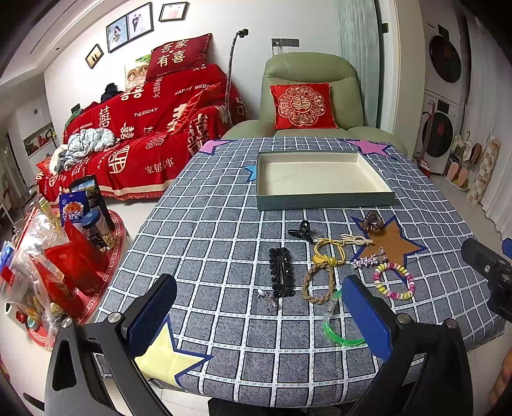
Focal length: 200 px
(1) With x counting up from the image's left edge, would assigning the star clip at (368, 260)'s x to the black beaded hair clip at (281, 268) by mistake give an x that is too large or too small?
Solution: too large
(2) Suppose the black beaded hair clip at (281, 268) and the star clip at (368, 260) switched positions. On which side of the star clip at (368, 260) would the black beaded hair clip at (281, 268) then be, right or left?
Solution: right
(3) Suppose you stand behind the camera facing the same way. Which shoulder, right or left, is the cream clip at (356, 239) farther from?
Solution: left
